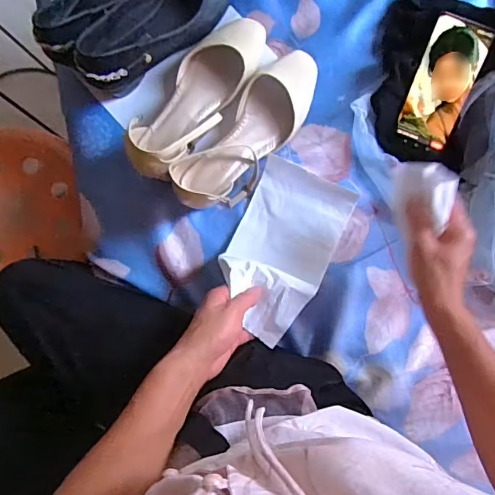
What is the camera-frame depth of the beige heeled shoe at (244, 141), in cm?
57.2
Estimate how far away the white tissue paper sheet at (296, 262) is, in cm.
58.4
